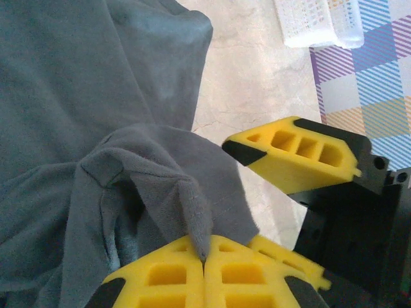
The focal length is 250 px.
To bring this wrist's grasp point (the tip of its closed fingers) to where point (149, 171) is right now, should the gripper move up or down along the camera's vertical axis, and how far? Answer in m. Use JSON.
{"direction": "up", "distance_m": 0.027}

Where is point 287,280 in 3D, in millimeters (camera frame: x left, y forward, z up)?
(-21, 61, -31)

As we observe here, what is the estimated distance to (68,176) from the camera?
0.189 m

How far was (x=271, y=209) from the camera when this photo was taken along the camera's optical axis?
42.8 centimetres

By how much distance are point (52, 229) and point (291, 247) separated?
1.350ft

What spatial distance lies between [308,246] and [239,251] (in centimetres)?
9.5

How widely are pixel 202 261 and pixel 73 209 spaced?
101mm

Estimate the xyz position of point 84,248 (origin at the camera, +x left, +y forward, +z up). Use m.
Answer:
(0.064, 0.136, -0.051)

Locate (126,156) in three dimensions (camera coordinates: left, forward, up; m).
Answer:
(0.038, 0.127, -0.001)

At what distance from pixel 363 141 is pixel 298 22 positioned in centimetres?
45.9

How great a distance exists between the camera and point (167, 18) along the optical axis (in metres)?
0.294

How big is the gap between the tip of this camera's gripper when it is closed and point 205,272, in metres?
0.027

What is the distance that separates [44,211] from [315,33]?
0.511 meters

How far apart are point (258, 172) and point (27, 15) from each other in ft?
0.692

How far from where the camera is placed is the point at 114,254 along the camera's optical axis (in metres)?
0.136

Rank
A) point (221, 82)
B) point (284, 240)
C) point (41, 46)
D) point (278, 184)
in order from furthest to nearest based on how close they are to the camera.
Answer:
point (284, 240), point (221, 82), point (41, 46), point (278, 184)

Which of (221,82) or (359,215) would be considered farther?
(221,82)

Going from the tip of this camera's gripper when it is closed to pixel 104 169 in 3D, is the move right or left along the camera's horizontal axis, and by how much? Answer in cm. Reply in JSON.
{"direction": "left", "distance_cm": 5.4}

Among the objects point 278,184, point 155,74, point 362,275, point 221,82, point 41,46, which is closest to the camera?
point 362,275

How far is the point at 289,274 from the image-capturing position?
0.063m

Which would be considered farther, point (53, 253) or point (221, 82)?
point (221, 82)

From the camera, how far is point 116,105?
23.4 centimetres

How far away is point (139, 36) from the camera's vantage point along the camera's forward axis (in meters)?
0.275

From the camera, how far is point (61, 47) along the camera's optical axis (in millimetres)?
206

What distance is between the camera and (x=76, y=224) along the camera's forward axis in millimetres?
139

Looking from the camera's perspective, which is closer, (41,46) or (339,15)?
(41,46)

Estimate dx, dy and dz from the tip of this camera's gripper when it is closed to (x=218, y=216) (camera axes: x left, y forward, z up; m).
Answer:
(-0.007, 0.016, 0.008)
